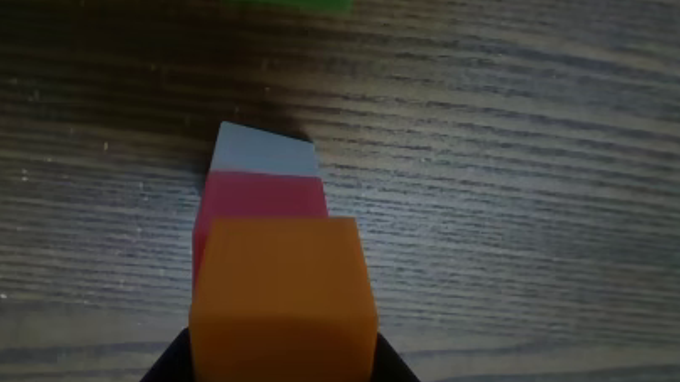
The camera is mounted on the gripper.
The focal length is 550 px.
Looking at this photo, what's the depth of pixel (191, 46)?
a. 479mm
b. 131mm
c. 918mm
d. 250mm
b

Which has more distance from the camera: pixel (441, 305) or the orange cube at (283, 330)?
a. the orange cube at (283, 330)
b. pixel (441, 305)
b

Which is the far one, pixel (566, 216) or the red cube at (261, 201)?
a. pixel (566, 216)
b. the red cube at (261, 201)
a

I'd like the distance from the camera to pixel (224, 130).
a. 247mm
b. 138mm
c. 440mm
b

Estimate depth: the white cube at (265, 150).
a. 80mm
b. 134mm
c. 225mm
d. 48mm
b

At what distance from the camera does pixel (499, 83) appear?
a. 77mm
b. 146mm
b

I want the one farther from the camera, pixel (71, 238) or pixel (285, 344).
a. pixel (71, 238)
b. pixel (285, 344)
a

